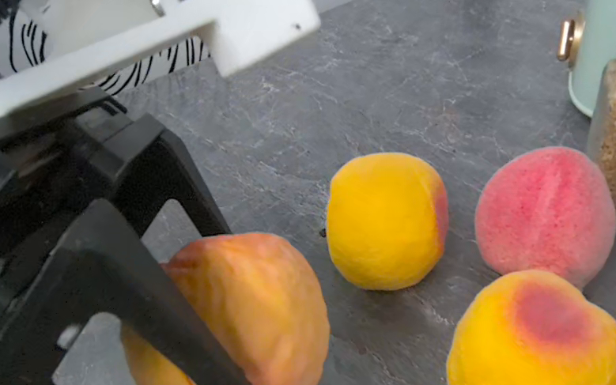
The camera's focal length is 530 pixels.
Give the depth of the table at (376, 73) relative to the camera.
21.2 inches
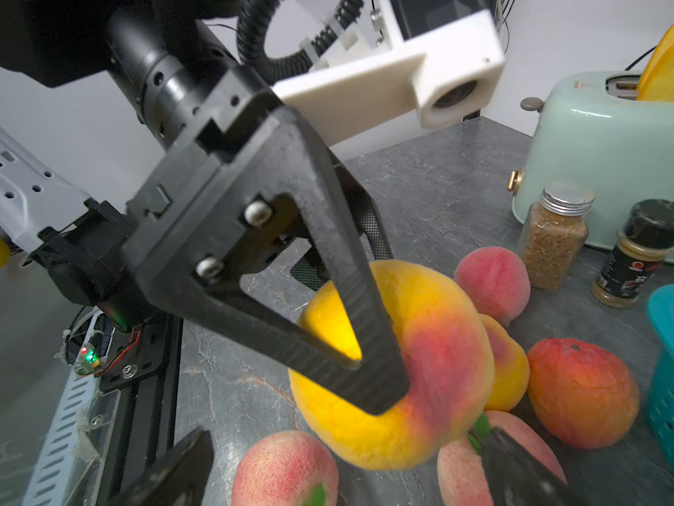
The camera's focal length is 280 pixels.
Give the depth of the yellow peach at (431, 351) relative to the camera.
3.5 inches
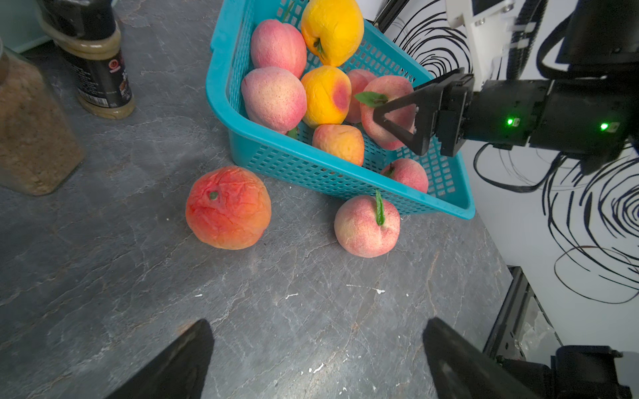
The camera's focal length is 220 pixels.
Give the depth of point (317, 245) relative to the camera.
11.2 inches
